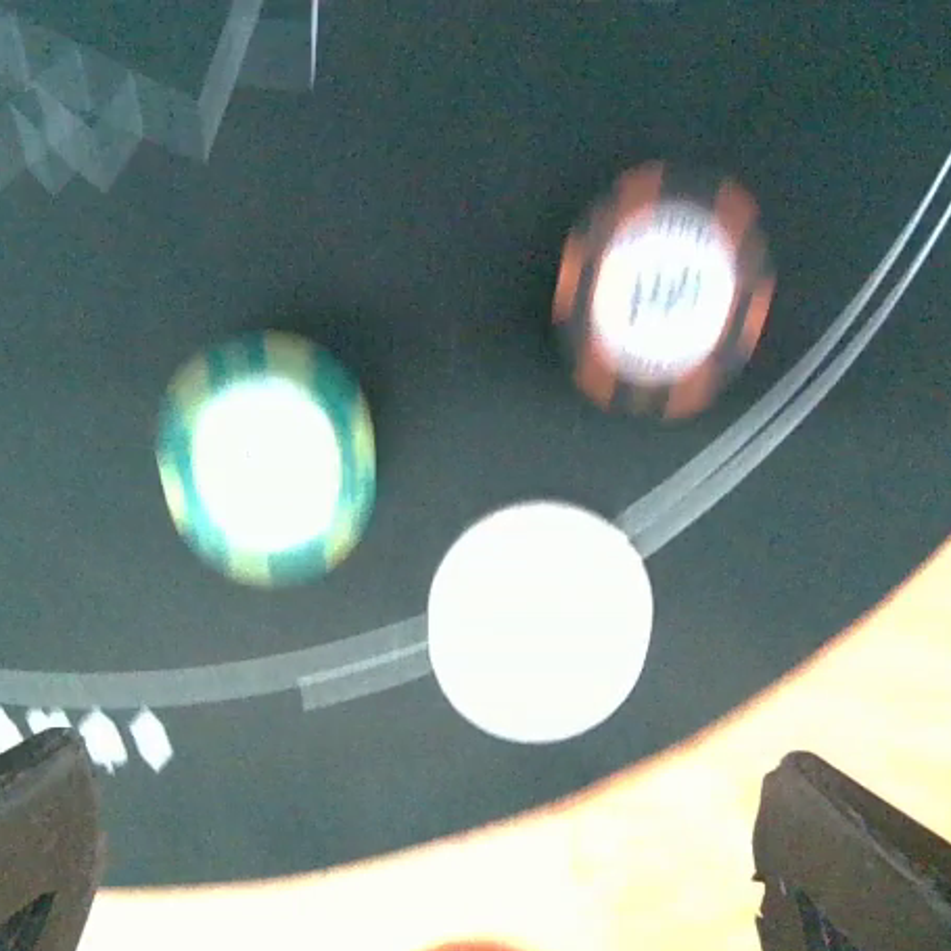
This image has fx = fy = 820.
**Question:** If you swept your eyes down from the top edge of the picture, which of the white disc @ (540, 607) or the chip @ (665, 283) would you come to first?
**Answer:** The chip.

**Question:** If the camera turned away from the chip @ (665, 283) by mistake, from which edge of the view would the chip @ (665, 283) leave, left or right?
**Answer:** Right.

